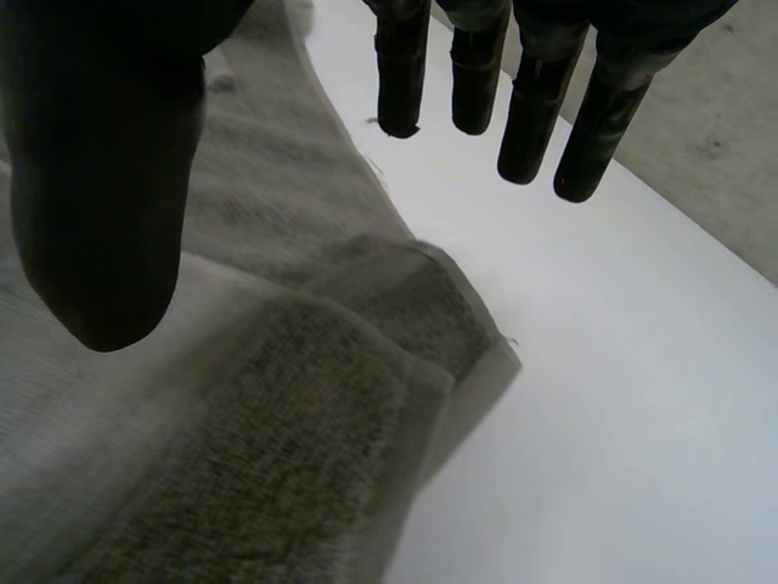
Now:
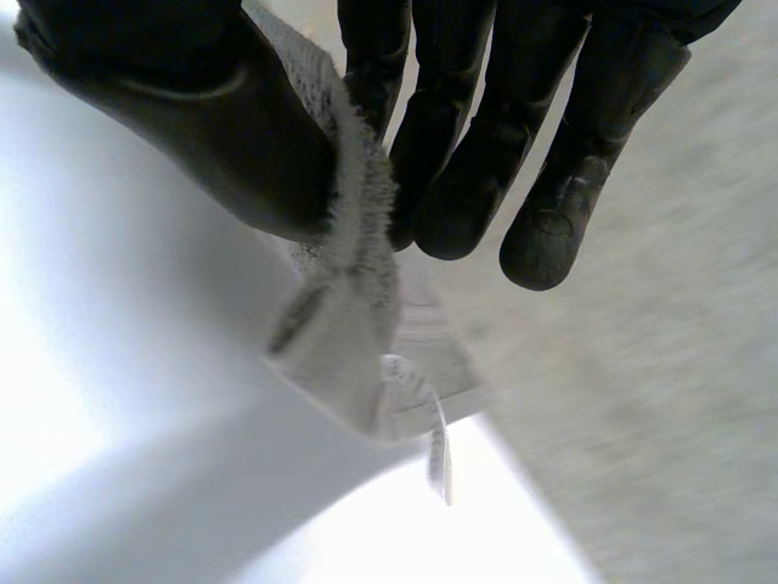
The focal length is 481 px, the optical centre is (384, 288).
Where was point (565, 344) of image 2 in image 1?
out of view
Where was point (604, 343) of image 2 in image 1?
out of view
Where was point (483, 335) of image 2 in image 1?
[716, 153]
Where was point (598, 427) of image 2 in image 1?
out of view
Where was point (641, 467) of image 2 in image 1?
out of view
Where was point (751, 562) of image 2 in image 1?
out of view
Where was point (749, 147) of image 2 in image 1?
out of view
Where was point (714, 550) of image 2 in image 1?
out of view
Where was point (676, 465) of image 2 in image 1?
out of view
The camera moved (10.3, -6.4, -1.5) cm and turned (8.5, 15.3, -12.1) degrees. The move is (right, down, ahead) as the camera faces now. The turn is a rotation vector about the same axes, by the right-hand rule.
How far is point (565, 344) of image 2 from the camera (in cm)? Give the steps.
In image 1: out of view, so can't triangulate
Depth ≈ 60.3 cm
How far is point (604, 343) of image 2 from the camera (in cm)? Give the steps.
In image 1: out of view, so can't triangulate
Depth ≈ 58.1 cm
